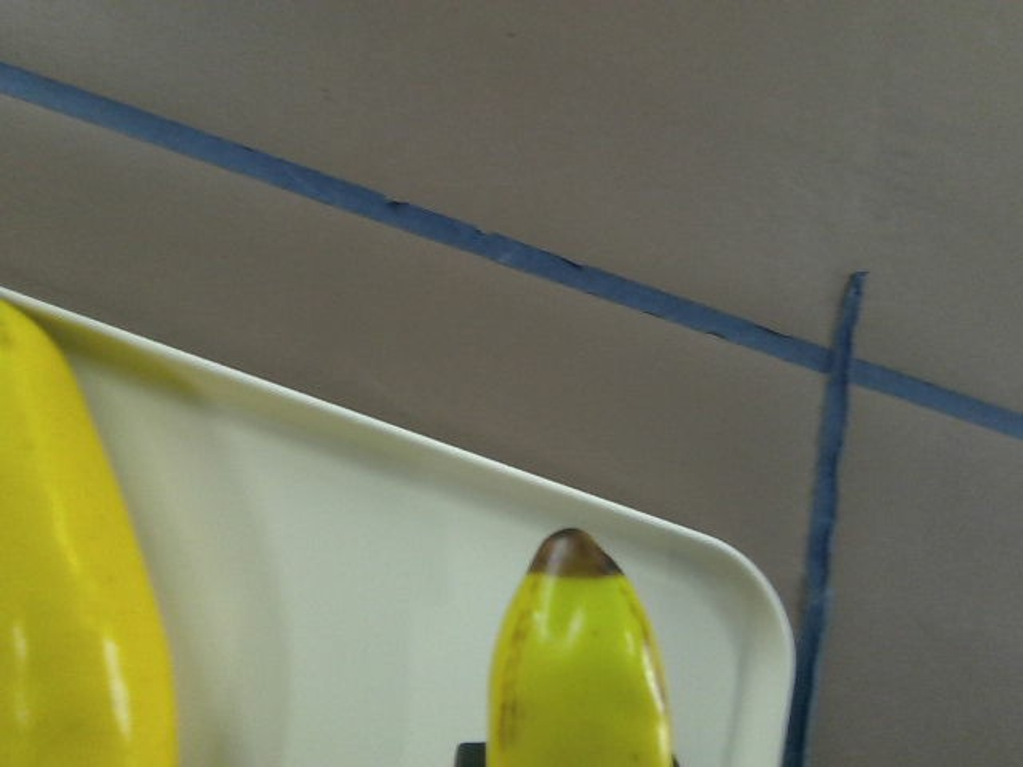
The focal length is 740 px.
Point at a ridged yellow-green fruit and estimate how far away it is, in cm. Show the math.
Location: (577, 675)
Opposite edges: (496, 647), (657, 647)
Size in pixels = 657 - 496 = 161 px
Real size: about 3.2 cm
Distance = focal length * real size / size in pixels = 740 * 3.2 / 161 = 14.7 cm
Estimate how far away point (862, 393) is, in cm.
25.3
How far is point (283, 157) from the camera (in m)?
0.239
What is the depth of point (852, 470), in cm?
24.6
